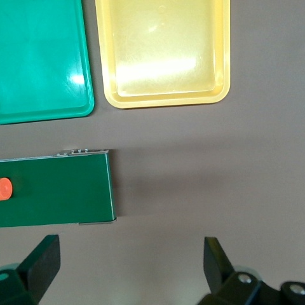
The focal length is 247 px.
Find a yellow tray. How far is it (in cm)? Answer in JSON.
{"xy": [164, 98], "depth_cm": 53.6}
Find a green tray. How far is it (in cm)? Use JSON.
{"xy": [34, 114], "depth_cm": 54.8}
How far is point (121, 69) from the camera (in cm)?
53.7
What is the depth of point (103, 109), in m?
0.555
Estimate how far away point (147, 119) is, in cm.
55.7
